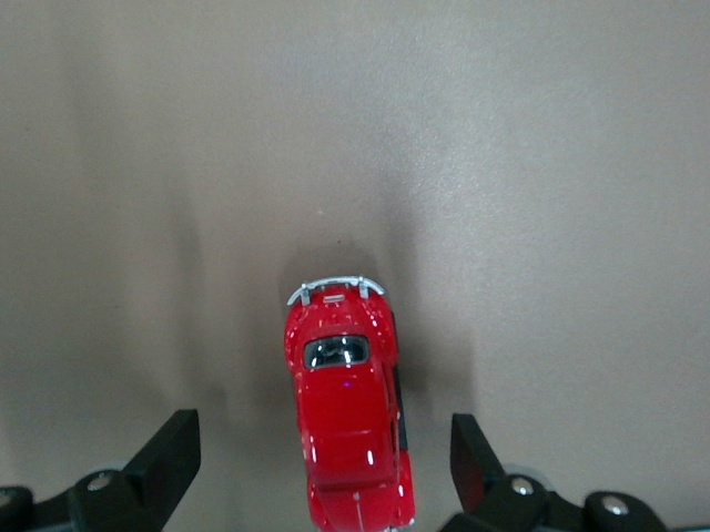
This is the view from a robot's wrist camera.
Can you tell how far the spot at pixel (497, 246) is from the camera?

About 179 millimetres

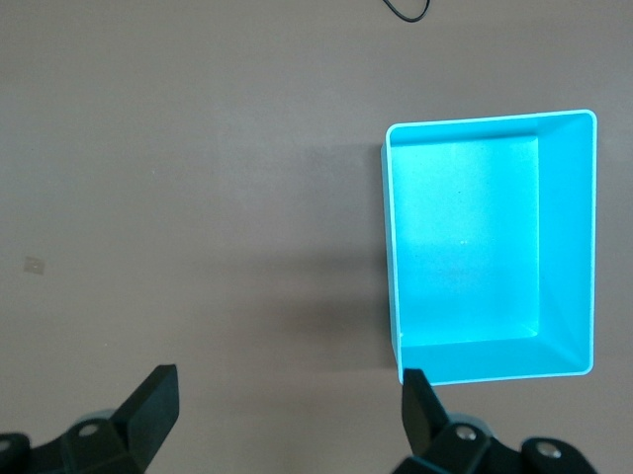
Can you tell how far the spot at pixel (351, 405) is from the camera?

About 580 millimetres

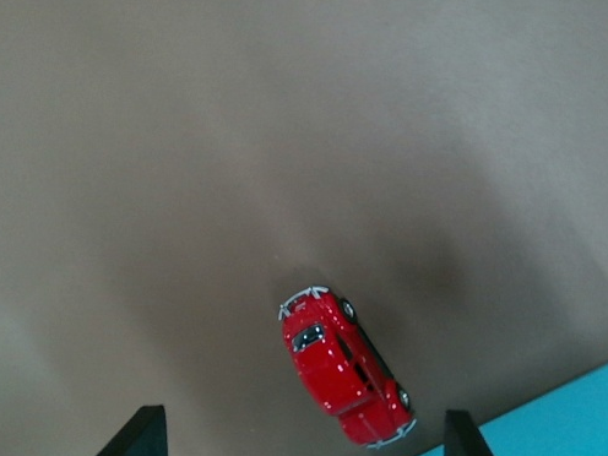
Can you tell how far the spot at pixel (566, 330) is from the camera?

About 284 millimetres

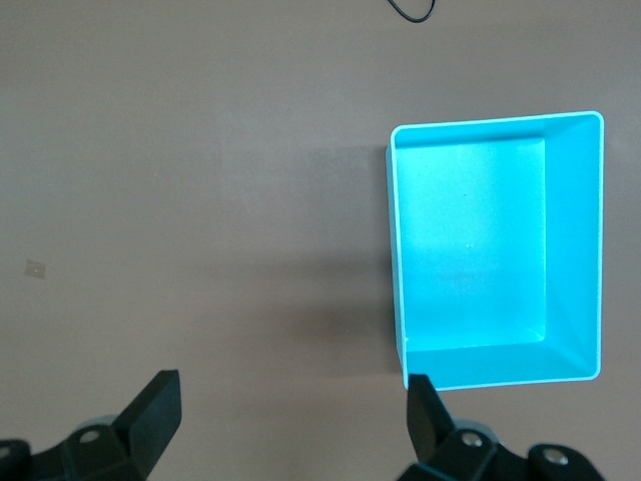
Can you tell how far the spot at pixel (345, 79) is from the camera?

About 526 millimetres

